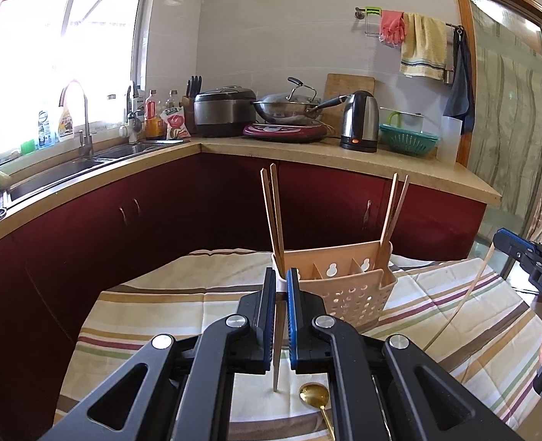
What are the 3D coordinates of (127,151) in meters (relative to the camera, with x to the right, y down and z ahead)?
(-0.653, -0.307, 0.896)

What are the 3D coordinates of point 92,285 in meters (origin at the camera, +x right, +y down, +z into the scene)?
(-0.554, 0.201, 0.557)

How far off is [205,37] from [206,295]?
170.0cm

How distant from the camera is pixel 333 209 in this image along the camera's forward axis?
0.765 m

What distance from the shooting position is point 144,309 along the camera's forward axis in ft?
1.229

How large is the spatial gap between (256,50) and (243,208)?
101.5 cm

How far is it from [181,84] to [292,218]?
124.4 centimetres

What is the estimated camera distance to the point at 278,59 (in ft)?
3.768

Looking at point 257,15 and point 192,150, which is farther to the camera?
point 257,15

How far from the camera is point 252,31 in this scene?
3.695 feet

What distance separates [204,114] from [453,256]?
3.861 ft

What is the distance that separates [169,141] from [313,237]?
2.567ft

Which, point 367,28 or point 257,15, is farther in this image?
point 257,15

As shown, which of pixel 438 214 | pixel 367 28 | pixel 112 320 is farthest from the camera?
pixel 367 28

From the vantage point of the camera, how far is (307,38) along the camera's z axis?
40.28 inches

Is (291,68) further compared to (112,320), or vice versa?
(291,68)

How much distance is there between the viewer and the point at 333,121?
1.110m

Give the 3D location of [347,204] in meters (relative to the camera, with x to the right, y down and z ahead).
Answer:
(0.245, -0.053, 0.736)

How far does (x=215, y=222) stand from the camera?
1.053m

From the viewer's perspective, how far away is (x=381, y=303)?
12.87 inches

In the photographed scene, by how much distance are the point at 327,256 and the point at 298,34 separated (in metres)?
1.311

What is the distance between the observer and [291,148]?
0.783 meters

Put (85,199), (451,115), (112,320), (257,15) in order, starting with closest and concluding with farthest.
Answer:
1. (112,320)
2. (85,199)
3. (451,115)
4. (257,15)
